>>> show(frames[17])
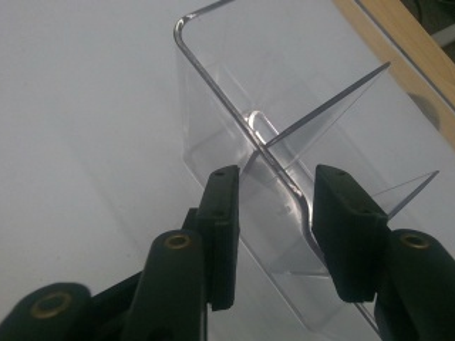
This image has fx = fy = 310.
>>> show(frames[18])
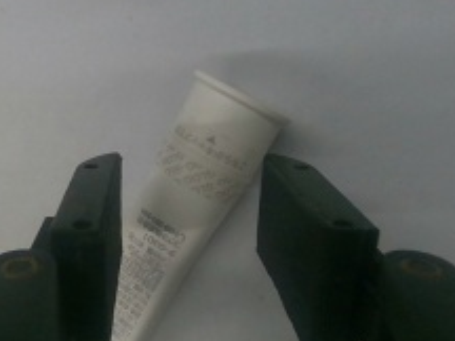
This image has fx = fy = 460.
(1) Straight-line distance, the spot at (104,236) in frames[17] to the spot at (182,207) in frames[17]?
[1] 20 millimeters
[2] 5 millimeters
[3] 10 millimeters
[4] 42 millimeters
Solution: [4] 42 millimeters
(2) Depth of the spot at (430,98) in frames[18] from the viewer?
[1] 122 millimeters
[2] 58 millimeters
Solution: [1] 122 millimeters
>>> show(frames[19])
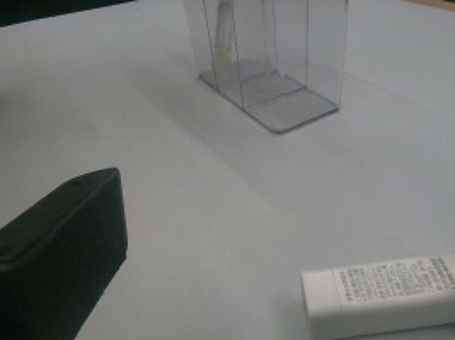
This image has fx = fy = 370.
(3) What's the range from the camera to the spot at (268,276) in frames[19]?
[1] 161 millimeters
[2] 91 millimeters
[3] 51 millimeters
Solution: [1] 161 millimeters
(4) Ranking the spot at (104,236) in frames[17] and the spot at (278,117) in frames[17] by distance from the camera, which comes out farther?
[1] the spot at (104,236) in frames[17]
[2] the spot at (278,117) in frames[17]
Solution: [2] the spot at (278,117) in frames[17]
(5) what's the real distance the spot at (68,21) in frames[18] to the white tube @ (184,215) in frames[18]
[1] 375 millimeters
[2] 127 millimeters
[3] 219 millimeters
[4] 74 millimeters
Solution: [4] 74 millimeters
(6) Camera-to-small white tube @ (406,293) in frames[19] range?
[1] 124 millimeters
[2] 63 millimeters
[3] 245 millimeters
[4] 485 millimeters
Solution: [1] 124 millimeters
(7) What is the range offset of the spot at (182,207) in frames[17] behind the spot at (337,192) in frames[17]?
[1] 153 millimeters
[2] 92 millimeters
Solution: [2] 92 millimeters
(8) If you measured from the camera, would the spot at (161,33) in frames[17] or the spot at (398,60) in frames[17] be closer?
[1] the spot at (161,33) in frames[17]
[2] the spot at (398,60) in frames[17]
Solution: [1] the spot at (161,33) in frames[17]
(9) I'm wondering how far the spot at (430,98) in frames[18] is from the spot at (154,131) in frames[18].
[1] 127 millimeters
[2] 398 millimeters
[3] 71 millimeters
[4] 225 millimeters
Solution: [3] 71 millimeters
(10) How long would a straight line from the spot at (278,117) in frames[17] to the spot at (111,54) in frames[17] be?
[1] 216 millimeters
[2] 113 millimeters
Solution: [2] 113 millimeters
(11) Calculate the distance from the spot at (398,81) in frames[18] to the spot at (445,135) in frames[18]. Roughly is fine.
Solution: 17 millimeters
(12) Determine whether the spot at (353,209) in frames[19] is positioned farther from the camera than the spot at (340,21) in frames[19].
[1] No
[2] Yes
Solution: [1] No
